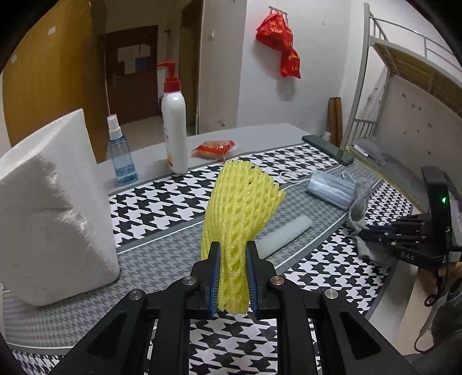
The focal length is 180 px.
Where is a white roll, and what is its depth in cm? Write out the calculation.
Pixel: (278, 238)
Opposite edges: (279, 227), (288, 243)
Size in pixels = √((288 - 279)² + (243 - 227)²) = 18 px
Physical size ≈ 2.3 cm
Depth = focal length · physical size / size in pixels = 180 · 2.3 / 18 = 23.0 cm
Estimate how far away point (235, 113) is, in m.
1.318
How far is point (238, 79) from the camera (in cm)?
112.0
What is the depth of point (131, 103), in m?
2.729
